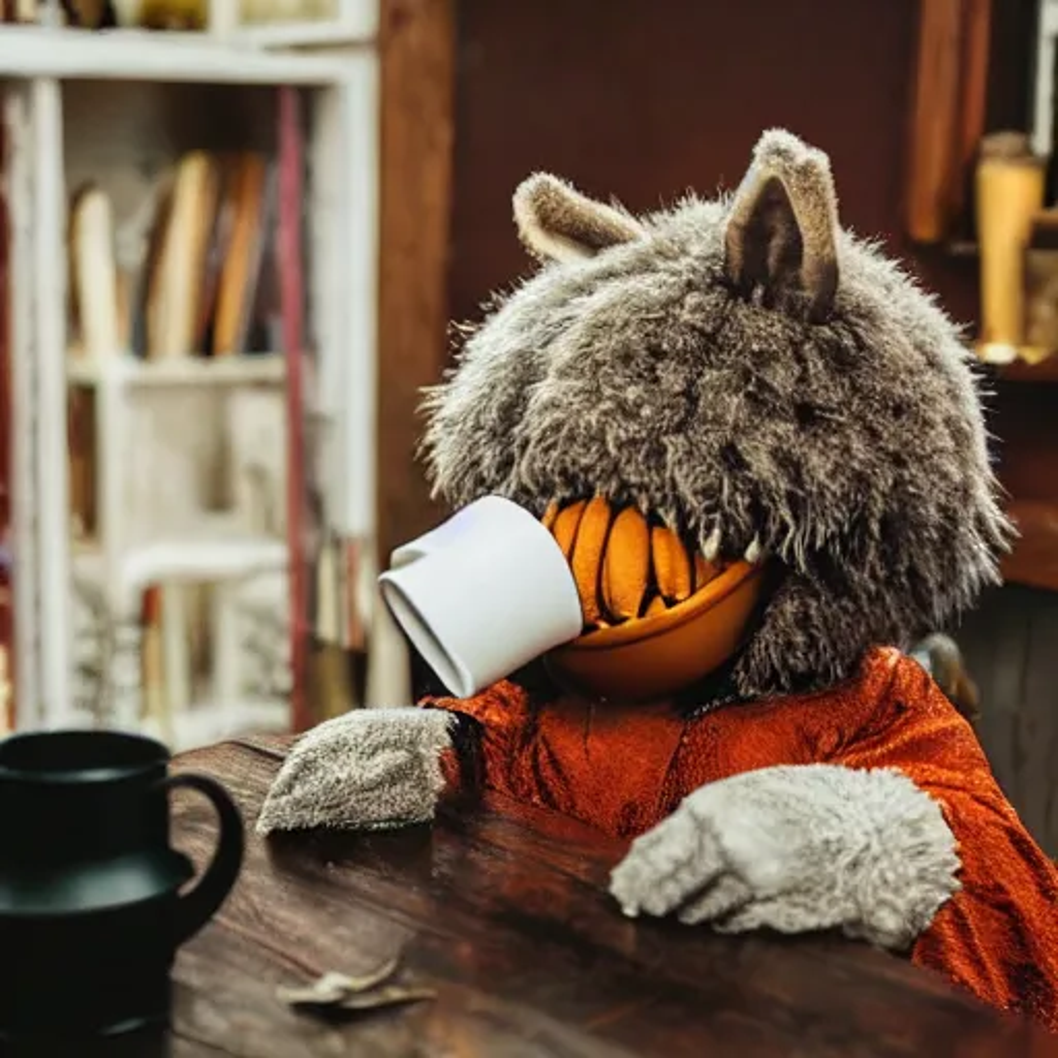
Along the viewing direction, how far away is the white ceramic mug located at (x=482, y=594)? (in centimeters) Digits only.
128.6
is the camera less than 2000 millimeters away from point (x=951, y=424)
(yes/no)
Yes.
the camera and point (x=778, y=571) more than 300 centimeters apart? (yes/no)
No.
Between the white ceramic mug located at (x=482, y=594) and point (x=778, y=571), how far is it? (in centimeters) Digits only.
17.6
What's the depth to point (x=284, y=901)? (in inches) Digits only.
47.8
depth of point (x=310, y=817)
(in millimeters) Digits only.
1304
